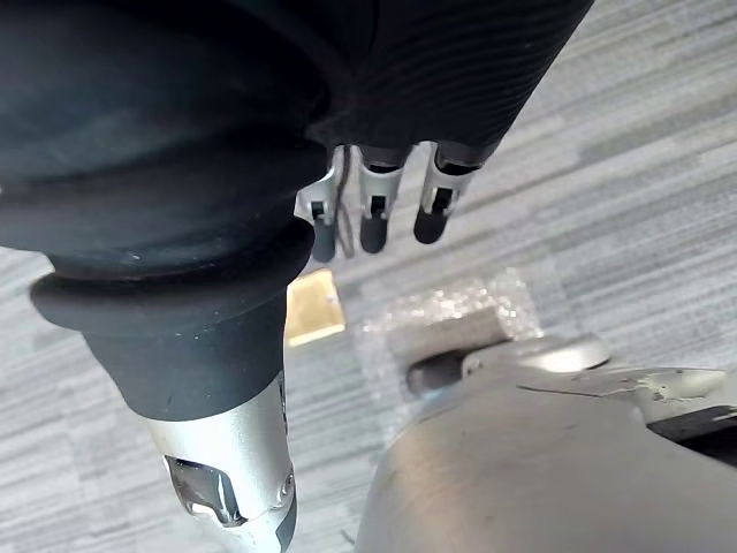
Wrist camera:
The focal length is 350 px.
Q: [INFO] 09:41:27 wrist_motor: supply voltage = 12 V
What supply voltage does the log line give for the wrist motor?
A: The log line gives a supply voltage of 12 V.
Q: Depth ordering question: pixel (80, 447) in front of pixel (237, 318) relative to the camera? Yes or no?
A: no
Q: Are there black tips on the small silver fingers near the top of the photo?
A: Yes, the small silver fingers have black tips.
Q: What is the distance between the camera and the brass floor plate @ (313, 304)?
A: ~635 mm
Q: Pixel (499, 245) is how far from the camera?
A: ~601 mm
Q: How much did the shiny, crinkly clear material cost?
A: The photo can't tell me what it cost.
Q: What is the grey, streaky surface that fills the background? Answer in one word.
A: Floor
